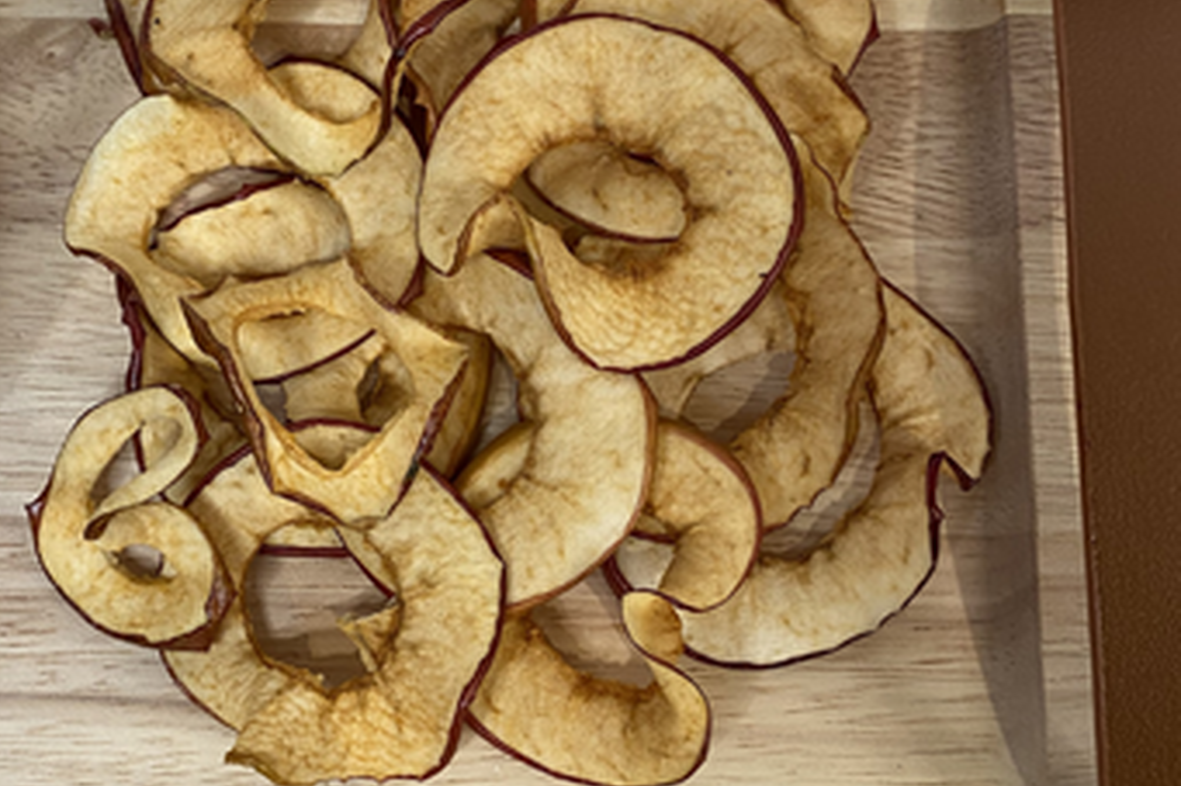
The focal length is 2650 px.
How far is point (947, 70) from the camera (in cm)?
48.6
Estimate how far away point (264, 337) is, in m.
0.46
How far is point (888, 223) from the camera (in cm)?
48.0
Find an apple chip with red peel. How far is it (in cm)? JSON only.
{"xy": [638, 122], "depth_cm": 45.3}
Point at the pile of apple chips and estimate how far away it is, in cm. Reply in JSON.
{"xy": [476, 247], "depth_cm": 45.3}
